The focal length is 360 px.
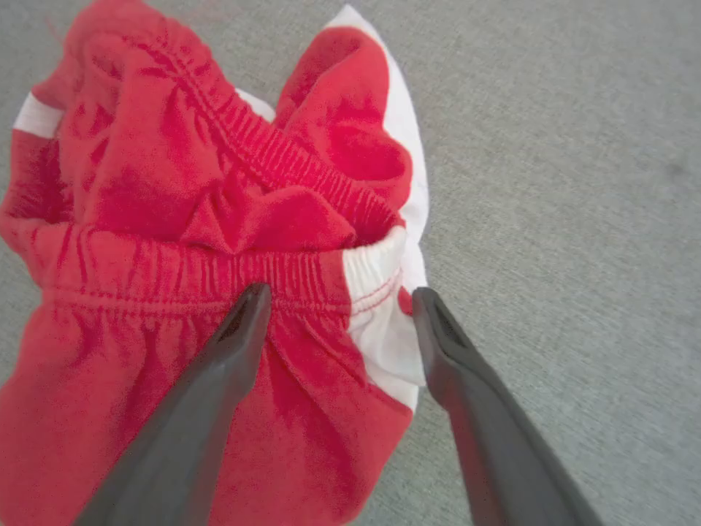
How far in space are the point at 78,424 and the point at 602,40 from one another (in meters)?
0.27

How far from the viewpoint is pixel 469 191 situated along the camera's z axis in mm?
155

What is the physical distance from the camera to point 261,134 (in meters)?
0.12

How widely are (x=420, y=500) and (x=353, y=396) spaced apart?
0.165 ft

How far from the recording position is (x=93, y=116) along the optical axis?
0.11 meters

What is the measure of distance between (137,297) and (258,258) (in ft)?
0.13

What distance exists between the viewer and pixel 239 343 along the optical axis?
0.272 feet

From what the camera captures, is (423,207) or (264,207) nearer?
(264,207)

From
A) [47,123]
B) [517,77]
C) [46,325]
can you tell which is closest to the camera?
[46,325]

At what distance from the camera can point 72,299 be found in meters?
0.10

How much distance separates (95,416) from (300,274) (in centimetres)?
7.4

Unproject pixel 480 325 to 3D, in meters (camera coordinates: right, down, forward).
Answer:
(0.050, 0.024, 0.143)

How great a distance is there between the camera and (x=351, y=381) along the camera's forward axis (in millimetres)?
119

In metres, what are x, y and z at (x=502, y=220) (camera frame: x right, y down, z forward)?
(0.062, -0.018, 0.153)

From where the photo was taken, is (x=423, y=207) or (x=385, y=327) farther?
(x=423, y=207)

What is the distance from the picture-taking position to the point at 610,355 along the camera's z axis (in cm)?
14.4

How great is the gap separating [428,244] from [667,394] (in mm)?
107

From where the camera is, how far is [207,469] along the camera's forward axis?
0.210ft

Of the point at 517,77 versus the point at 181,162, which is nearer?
the point at 181,162

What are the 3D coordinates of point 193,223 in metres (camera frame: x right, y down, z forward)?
(-0.050, -0.012, 0.111)

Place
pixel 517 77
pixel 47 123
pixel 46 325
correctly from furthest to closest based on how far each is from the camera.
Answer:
pixel 517 77, pixel 47 123, pixel 46 325

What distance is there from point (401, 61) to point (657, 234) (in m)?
0.13

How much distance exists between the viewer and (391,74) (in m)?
0.14
